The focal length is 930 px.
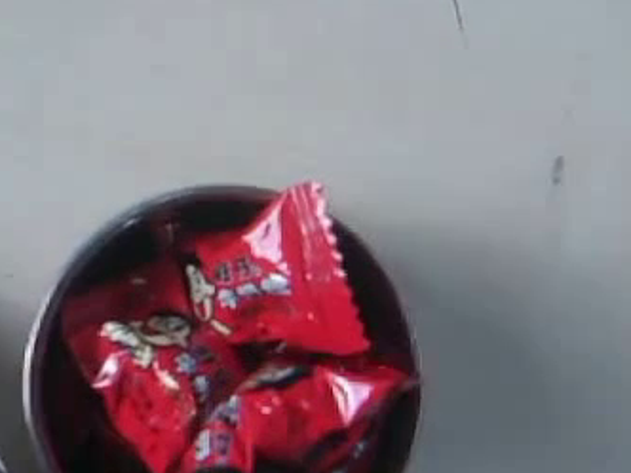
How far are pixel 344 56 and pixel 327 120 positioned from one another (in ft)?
0.056

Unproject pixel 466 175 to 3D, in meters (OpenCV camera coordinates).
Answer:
(0.038, -0.015, 0.244)

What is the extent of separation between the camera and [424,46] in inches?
9.63

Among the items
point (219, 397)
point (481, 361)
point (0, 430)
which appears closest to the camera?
point (219, 397)

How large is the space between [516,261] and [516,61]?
51 mm

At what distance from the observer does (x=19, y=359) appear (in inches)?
8.74

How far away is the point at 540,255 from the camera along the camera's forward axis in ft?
0.804

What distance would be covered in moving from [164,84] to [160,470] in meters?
0.112

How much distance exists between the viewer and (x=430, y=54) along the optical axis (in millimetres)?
245

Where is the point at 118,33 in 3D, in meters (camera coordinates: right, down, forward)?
(-0.049, -0.050, 0.232)

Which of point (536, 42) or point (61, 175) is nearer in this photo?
point (61, 175)

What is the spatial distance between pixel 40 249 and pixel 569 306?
13.4cm

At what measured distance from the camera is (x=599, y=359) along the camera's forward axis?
245 millimetres

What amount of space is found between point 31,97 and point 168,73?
0.034m

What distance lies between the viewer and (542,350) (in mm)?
243

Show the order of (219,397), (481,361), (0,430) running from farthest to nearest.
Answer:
(481,361) > (0,430) > (219,397)

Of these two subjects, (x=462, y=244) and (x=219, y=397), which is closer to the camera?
(x=219, y=397)

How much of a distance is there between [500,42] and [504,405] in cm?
9.3

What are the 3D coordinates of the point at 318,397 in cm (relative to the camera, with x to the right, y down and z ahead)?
(0.0, 2.3, 13.1)

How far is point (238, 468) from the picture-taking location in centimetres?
11.3

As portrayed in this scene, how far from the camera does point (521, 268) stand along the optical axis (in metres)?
0.244

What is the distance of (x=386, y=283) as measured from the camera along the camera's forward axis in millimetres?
162

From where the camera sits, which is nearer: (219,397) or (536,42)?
(219,397)
